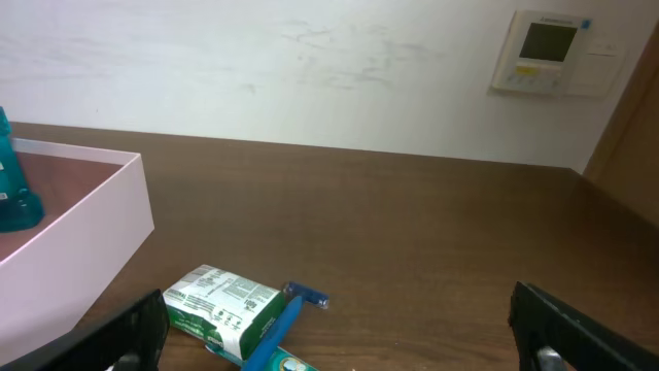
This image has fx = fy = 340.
If the image were mistakenly rotated 180 degrees, which side of centre would the bottle at (22, 209) land on, left or right?

right

Which direction, left or right, in the camera's frame, would you tell someone to slide the gripper so it sits level with the bottle at (22, 209) side to side?

left

Would it be wrong to say the green-and-white box at (224, 308) is in the right half of the picture?

yes

